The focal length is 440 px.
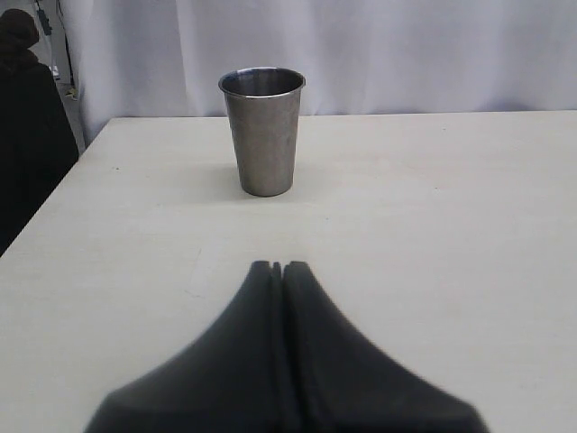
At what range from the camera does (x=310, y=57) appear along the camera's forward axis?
0.640 m

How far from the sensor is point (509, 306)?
0.359 m

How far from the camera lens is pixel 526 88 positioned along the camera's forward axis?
0.676m

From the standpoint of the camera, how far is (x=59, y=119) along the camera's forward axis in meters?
0.541

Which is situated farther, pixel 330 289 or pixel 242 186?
pixel 242 186

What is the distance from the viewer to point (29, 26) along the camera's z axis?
1.688 feet

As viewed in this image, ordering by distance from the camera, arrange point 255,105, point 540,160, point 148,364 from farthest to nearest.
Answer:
point 540,160
point 255,105
point 148,364

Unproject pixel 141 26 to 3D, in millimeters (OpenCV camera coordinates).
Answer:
(-197, -229, 606)

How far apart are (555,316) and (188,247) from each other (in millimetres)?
317

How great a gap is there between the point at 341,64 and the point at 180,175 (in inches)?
11.28

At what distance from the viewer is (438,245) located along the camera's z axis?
424 mm

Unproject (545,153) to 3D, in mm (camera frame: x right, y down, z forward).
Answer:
(333, -55, 576)

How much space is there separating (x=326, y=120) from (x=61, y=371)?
48.8 centimetres

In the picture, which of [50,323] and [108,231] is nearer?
[50,323]

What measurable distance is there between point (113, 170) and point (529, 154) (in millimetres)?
528

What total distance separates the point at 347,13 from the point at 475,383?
19.19 inches

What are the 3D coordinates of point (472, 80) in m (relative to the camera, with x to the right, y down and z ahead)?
(0.277, -0.172, 0.667)

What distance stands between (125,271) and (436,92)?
0.514m

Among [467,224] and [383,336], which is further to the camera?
[467,224]

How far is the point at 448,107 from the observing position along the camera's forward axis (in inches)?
27.14

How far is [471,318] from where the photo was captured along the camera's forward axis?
1.145 feet

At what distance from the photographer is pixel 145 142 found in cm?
61.9

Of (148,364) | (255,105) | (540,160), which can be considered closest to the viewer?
(148,364)
